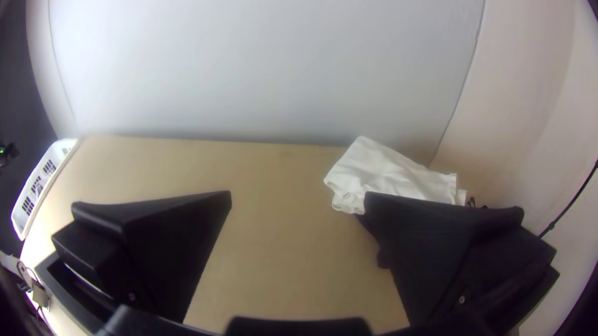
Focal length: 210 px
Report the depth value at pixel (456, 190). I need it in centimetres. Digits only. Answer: 31.7
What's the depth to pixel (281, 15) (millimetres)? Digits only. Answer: 480
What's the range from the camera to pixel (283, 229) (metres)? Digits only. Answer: 0.404
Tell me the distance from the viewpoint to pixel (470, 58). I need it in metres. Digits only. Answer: 0.512
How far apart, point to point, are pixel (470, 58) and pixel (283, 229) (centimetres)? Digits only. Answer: 77.7
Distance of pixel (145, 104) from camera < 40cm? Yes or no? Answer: no
